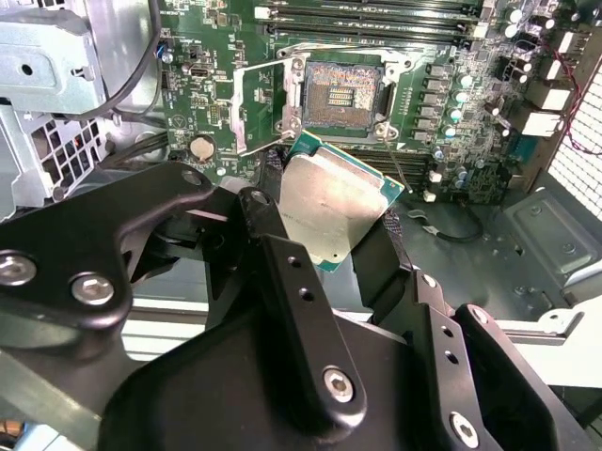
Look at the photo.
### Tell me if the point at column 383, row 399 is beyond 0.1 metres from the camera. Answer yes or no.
no

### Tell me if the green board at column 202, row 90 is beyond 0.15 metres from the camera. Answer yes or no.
yes

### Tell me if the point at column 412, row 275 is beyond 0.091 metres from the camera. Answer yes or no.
yes

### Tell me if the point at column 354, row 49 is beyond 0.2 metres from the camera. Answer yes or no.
yes

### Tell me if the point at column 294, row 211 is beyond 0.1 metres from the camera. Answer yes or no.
yes

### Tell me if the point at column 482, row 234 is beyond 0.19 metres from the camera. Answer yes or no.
yes

